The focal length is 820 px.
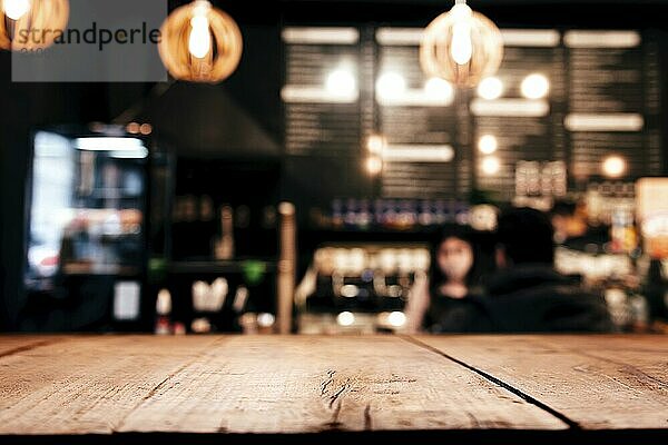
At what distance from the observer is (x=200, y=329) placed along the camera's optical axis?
424 cm

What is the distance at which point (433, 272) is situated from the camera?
3965mm

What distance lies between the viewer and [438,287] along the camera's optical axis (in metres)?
3.70

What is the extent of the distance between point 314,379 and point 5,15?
193cm

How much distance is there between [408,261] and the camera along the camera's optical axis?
4820 mm

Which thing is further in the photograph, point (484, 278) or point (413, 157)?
point (413, 157)

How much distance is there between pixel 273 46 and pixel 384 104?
78 centimetres

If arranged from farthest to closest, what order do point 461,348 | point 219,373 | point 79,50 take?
point 79,50 > point 461,348 > point 219,373

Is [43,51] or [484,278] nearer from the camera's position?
[484,278]

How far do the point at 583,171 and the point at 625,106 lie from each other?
50 centimetres

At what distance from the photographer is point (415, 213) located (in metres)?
5.04

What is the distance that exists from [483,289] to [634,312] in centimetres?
169

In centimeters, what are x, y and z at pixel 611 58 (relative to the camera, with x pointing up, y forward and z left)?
(105, 523, -178)

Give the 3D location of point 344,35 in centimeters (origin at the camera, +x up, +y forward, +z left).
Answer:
(118, 514, -7)

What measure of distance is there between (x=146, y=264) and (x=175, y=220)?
23.2 inches

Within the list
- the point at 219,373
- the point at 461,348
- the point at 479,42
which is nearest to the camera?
the point at 219,373

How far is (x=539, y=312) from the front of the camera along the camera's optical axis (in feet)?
9.30

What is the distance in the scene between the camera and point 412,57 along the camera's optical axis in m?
5.13

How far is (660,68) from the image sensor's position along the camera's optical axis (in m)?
5.23

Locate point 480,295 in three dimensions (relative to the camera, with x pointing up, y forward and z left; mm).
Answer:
(-279, 3131, -560)

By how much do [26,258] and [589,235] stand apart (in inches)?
127

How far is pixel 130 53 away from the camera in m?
4.53
